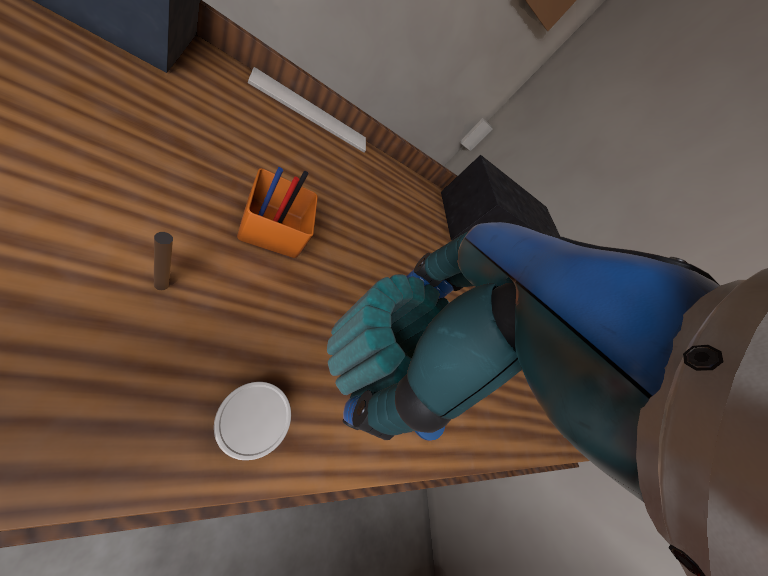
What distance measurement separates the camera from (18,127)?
0.45m

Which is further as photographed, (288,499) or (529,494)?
(529,494)

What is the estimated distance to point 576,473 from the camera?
3.500 ft

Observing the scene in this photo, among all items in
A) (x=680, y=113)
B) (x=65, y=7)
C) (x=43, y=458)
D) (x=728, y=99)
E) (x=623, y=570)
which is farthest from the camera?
(x=680, y=113)

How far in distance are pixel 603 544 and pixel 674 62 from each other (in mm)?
1881

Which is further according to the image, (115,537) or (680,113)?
(680,113)

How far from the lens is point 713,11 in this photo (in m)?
1.10

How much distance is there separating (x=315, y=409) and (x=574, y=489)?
113.9cm

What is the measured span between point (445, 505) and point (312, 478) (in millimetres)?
1391

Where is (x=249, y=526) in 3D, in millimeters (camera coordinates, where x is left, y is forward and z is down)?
(533, 1107, 945)

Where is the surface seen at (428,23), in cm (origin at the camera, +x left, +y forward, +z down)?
(-24.8, 155.5, -147.2)

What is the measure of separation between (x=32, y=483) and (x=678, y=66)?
2.12 metres

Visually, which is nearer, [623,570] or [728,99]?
[623,570]

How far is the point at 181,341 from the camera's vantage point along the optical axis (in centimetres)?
44.8

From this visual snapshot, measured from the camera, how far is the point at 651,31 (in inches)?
49.90

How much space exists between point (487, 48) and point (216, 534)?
272.5 centimetres

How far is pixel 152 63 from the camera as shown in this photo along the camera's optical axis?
64.6 centimetres

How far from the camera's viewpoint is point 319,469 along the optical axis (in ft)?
1.58

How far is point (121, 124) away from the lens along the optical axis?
1.794 ft

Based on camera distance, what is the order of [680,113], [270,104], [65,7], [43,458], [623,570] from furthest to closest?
[680,113], [623,570], [270,104], [65,7], [43,458]

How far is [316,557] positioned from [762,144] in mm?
2218

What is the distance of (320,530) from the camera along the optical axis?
4.053ft

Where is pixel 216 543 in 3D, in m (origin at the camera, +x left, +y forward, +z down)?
(0.620, 1.034, 0.945)
